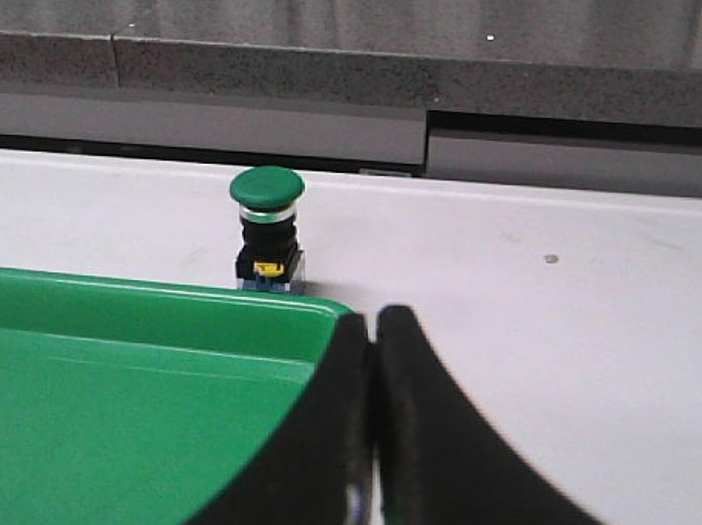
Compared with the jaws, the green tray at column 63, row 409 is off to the left.
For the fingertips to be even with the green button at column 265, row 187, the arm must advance 25.9 centimeters.
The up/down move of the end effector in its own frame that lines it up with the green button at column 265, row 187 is 7.7 centimeters down.
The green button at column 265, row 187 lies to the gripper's left.
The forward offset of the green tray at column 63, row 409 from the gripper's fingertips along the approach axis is 18.8 centimeters.
